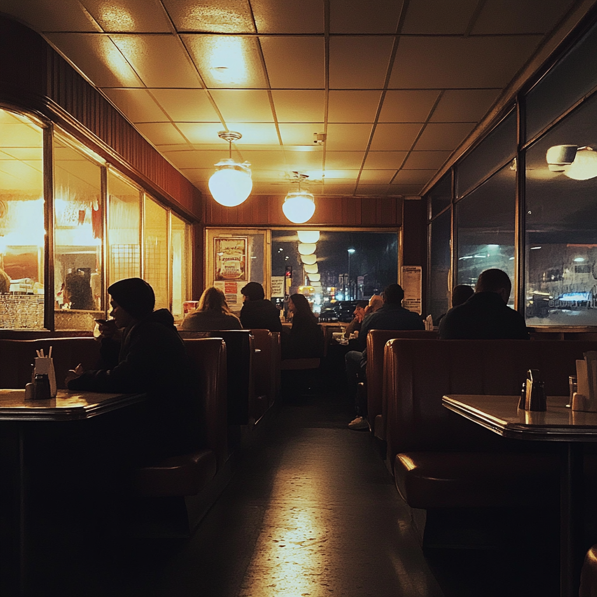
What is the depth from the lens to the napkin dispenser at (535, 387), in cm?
225.6
